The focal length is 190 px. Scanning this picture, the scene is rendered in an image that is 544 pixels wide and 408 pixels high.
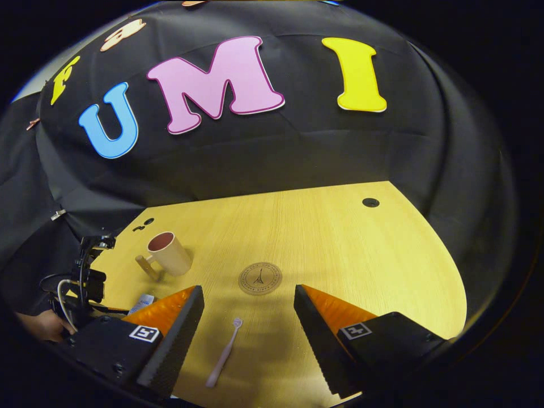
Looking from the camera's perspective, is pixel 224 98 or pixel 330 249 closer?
pixel 330 249

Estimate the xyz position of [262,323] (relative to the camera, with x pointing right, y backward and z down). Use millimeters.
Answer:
(-7, -241, 222)

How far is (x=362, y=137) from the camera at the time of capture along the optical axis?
486 millimetres

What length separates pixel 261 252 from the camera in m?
0.402

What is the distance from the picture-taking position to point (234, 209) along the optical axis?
59.9 cm

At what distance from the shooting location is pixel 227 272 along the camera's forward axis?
35.8 cm

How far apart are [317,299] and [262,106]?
49.8cm

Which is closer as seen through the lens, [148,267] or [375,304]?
[375,304]

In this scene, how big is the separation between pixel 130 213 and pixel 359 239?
0.915m

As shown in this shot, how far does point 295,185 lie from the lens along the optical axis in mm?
629

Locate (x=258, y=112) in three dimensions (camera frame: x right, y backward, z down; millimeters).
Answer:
(-26, -445, -286)

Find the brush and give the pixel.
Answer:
(225, 352)

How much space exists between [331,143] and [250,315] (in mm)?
540

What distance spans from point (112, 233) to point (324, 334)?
3.396 feet

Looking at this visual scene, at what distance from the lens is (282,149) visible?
53.1cm

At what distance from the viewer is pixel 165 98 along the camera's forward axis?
0.378 meters

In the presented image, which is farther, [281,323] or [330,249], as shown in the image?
[330,249]

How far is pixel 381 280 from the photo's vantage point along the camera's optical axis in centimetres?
26.9
